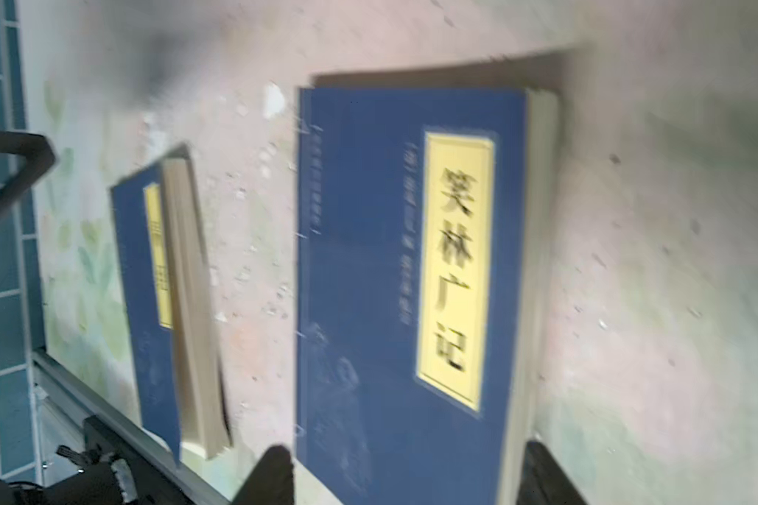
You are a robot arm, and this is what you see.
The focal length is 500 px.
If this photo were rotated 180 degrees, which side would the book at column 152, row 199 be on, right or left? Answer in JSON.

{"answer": "right"}

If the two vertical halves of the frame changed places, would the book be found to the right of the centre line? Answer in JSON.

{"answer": "yes"}

